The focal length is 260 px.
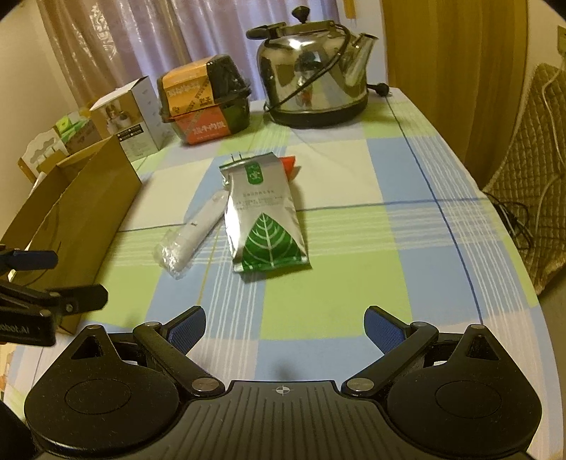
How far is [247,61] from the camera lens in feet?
4.01

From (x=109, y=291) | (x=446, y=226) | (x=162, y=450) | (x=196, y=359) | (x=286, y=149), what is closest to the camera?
(x=162, y=450)

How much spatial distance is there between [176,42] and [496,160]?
62.75 inches

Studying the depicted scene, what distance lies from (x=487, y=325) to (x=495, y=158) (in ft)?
2.68

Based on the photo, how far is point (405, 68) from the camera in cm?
52.4

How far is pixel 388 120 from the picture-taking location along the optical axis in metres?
0.45

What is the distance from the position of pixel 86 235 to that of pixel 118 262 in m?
0.07

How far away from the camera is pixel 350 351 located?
0.21 metres

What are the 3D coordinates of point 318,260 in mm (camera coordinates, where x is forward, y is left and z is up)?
(287, -40, -16)

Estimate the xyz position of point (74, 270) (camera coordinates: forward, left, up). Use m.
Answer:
(0.295, 0.300, -0.036)

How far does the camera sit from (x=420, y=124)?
0.43 metres

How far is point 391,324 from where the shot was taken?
0.325 ft

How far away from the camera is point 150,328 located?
0.280ft

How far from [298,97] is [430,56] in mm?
422

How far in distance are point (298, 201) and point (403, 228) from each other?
5.63 inches

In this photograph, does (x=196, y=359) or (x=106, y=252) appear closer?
(x=196, y=359)

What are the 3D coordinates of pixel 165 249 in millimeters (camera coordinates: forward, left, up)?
(322, 153, -4)

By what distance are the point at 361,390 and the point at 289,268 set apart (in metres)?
0.23

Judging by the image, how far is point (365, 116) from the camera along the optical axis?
0.48m

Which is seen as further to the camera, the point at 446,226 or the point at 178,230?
the point at 178,230

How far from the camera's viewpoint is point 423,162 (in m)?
0.36

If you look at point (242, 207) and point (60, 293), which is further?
point (242, 207)

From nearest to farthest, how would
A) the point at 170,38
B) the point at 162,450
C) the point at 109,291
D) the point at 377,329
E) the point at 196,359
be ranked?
the point at 162,450 → the point at 377,329 → the point at 196,359 → the point at 109,291 → the point at 170,38
